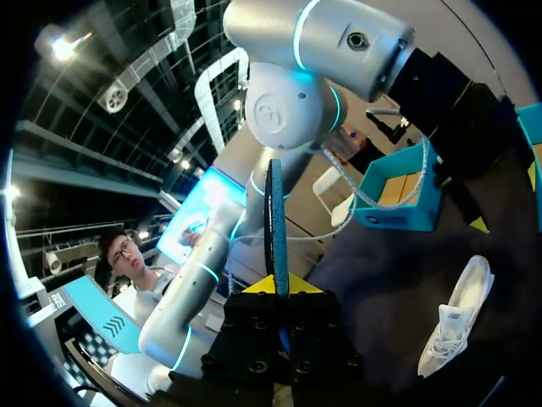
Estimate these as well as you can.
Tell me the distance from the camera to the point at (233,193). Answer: 181 centimeters.
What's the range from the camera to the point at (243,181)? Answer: 200 centimeters.
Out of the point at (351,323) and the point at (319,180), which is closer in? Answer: The point at (351,323).
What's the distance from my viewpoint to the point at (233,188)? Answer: 181 centimeters.
